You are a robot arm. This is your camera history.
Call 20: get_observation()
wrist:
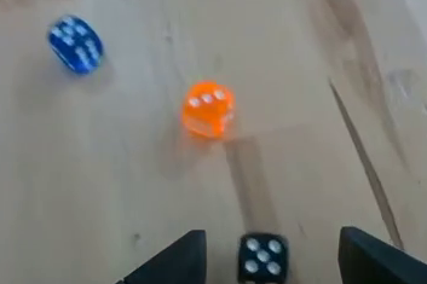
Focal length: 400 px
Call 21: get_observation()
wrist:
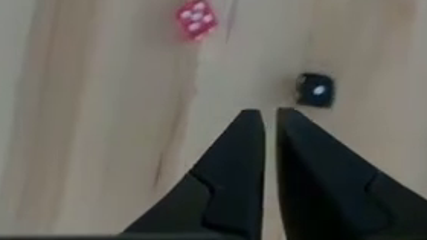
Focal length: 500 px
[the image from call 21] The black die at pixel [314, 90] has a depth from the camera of 20.0 cm.
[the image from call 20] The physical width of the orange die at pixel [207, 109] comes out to 1.7 cm.
